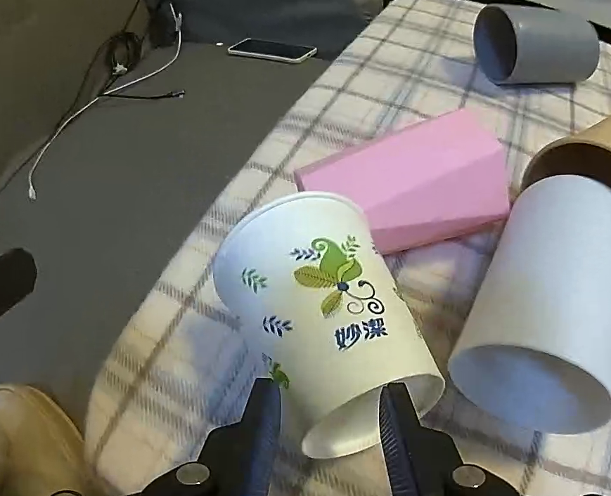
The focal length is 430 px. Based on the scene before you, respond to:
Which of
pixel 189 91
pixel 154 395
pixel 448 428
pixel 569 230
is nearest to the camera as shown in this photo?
pixel 569 230

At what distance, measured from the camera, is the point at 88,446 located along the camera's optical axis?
0.587ft

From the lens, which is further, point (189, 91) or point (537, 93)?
point (189, 91)

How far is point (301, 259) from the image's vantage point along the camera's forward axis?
147 millimetres

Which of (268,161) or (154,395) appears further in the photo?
(268,161)

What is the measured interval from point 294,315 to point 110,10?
87.3 cm

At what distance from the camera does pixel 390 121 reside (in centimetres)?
30.1

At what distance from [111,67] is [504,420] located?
0.893 metres

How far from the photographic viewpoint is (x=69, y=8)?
645 mm

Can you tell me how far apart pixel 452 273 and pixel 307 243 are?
0.103 meters

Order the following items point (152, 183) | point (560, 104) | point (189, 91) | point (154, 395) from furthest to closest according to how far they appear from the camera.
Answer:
point (189, 91)
point (152, 183)
point (560, 104)
point (154, 395)

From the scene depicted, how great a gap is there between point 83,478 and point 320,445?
305 mm

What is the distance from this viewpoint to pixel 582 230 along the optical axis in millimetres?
148

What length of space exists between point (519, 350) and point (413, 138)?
110 mm

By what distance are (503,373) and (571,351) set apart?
0.054 meters

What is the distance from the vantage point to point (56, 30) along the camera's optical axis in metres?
0.638

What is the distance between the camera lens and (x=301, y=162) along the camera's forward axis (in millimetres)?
279

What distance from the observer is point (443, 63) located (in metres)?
0.353

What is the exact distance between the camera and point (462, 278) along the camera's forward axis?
0.216 metres

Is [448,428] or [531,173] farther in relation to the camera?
[531,173]

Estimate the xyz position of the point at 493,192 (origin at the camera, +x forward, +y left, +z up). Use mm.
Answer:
(193, -89, 28)

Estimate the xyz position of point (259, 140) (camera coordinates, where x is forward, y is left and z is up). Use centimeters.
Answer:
(61.5, 6.8, 15.5)

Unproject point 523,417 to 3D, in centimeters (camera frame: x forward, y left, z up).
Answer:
(16.4, -9.6, -7.4)
